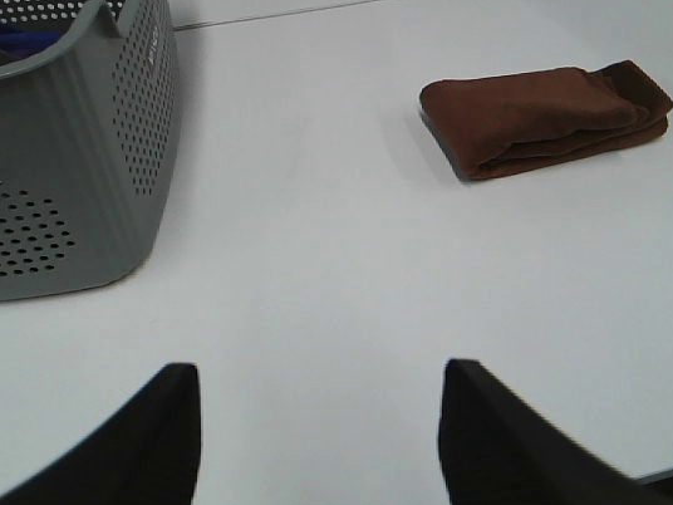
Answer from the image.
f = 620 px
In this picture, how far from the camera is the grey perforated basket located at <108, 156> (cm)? 38.1 cm
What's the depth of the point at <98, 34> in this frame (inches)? 13.9 in
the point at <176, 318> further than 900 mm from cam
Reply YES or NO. NO
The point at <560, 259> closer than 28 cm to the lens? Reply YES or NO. NO
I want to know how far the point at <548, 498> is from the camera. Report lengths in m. 0.075 m
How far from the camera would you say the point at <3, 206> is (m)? 0.368 m
